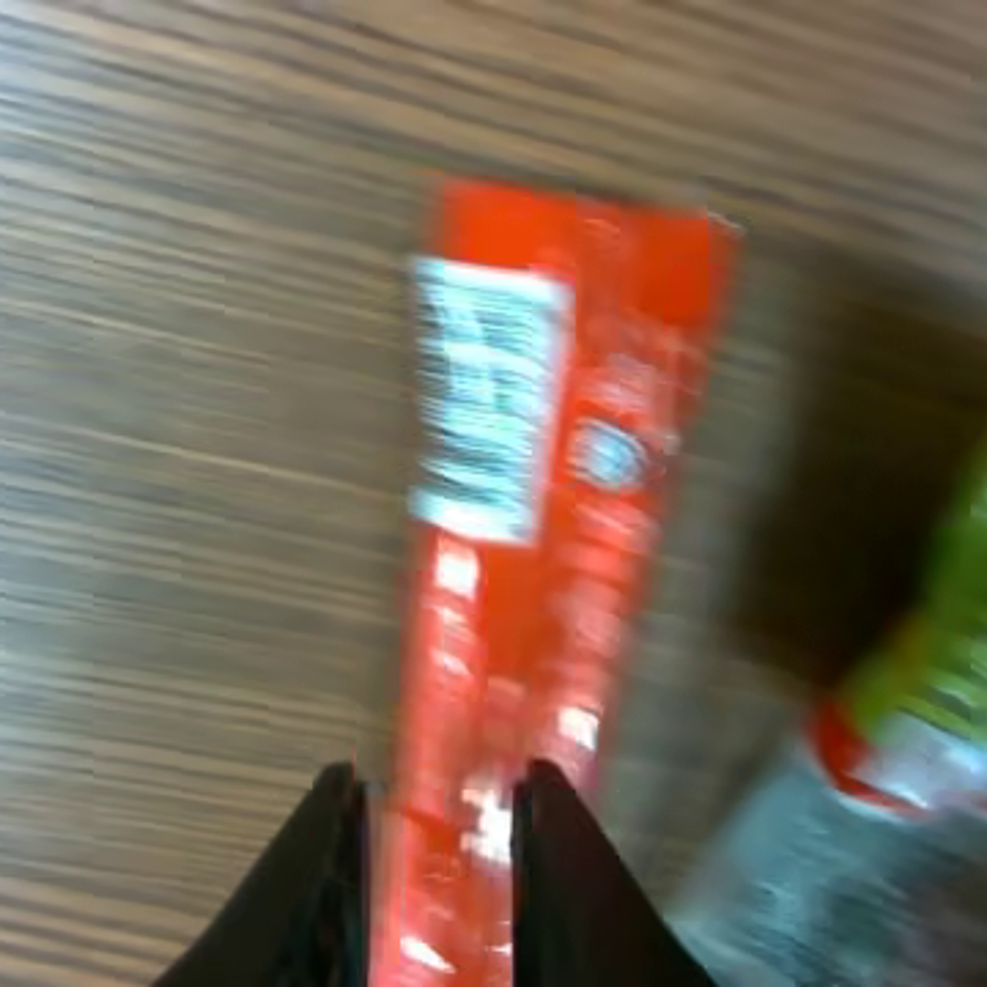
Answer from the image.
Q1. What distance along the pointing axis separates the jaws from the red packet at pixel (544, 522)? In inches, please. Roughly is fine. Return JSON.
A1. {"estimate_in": 1}

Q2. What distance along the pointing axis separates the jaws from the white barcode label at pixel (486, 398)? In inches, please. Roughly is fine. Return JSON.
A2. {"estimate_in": 1}

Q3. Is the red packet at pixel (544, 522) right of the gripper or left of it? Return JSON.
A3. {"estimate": "right"}

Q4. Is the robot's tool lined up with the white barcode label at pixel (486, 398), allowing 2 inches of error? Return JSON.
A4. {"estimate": true}

